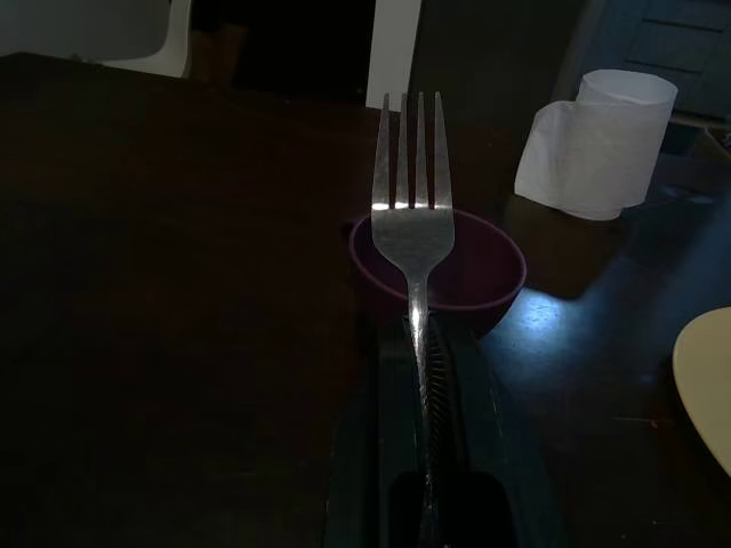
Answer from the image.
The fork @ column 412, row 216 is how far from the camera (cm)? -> 13.9
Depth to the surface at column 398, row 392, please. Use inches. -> 3.0
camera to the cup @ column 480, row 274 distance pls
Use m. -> 0.255
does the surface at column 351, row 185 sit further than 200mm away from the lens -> Yes
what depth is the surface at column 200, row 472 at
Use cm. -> 18.9
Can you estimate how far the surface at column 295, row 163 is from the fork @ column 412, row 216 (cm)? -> 30.1
